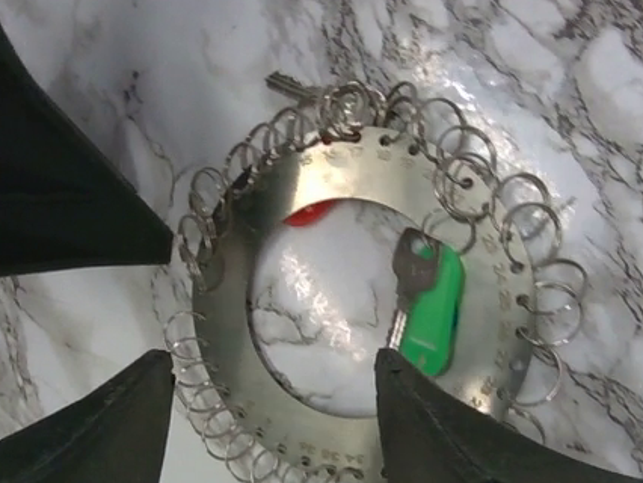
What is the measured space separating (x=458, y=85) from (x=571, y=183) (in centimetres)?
5.4

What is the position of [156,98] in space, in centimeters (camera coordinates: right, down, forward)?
(-7.5, -6.5, 27.1)

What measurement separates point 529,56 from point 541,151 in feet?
0.111

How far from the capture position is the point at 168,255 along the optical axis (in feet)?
0.692

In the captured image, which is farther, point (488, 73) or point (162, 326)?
point (162, 326)

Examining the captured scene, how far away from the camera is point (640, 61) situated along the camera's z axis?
0.670ft

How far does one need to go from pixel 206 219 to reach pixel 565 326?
0.150 metres

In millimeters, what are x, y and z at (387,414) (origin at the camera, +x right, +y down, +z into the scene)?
(14, 38, 128)

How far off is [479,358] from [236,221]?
0.368 ft

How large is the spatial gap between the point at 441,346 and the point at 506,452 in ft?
0.427

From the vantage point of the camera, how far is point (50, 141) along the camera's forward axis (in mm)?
177

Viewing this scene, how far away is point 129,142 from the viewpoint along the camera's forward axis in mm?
275

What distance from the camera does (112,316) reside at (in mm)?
277

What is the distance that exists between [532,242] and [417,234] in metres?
0.040

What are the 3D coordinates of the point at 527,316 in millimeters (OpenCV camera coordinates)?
(72, 26, 210)

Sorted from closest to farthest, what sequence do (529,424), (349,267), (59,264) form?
(59,264)
(529,424)
(349,267)

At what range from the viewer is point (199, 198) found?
0.261m

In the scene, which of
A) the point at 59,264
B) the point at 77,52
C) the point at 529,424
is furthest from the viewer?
the point at 77,52

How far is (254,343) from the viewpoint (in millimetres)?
250

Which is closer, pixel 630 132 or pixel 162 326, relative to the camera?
pixel 630 132

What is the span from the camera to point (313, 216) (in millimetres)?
242

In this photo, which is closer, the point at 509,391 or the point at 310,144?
the point at 509,391

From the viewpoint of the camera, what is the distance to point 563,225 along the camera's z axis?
210 millimetres
